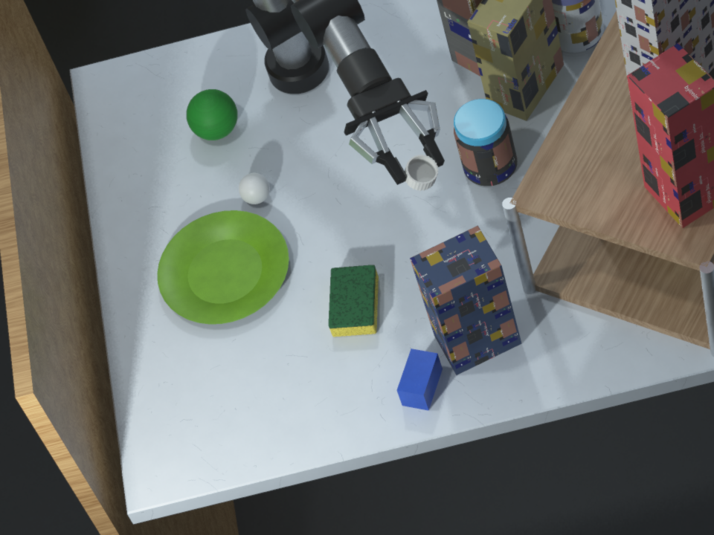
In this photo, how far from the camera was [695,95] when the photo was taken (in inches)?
99.39

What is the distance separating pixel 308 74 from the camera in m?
3.109

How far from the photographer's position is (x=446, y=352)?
2846mm

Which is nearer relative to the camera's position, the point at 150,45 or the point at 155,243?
the point at 155,243

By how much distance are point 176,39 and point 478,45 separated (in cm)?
158.9

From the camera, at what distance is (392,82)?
2.844 metres

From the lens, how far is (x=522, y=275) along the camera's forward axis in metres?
2.869

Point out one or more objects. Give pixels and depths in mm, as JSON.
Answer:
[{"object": "plate", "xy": [222, 267], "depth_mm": 3005}, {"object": "ball", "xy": [211, 114], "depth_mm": 3070}]

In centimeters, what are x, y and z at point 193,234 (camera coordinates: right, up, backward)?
(-20.8, 4.2, -303.1)

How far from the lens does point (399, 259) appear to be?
2.966 m

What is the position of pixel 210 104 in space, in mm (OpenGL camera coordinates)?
(-188, 209, -3071)

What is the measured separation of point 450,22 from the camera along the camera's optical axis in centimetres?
303.6

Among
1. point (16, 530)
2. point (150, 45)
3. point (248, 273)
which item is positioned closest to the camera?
point (248, 273)

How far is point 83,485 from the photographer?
9.036 ft

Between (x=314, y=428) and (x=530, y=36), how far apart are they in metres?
0.556

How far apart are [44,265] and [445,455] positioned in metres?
1.212

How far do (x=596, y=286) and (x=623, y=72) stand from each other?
0.259m

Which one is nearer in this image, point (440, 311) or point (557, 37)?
point (440, 311)
